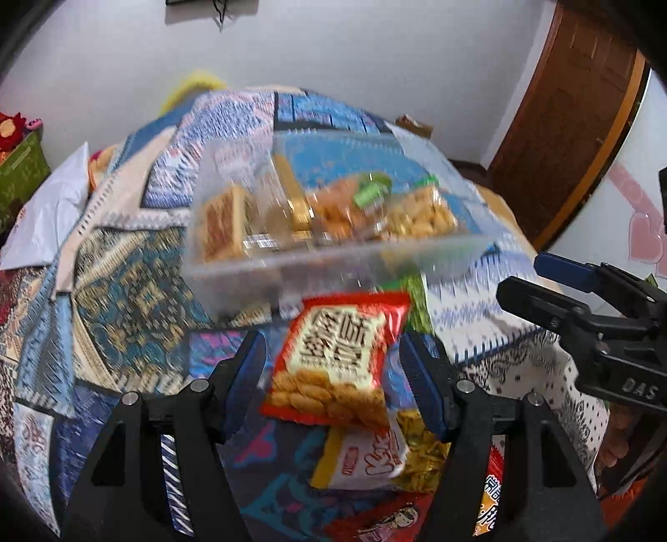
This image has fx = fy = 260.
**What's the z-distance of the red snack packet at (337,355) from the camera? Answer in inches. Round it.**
Approx. 6in.

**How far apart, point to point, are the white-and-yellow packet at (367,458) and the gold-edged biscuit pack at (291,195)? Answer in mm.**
Approx. 171mm.

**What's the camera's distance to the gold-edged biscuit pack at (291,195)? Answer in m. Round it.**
Approx. 0.16m.

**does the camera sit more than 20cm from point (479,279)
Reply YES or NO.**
YES.

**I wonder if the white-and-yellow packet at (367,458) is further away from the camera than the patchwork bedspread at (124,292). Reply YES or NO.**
NO.

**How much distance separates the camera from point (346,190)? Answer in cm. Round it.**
Approx. 19cm.

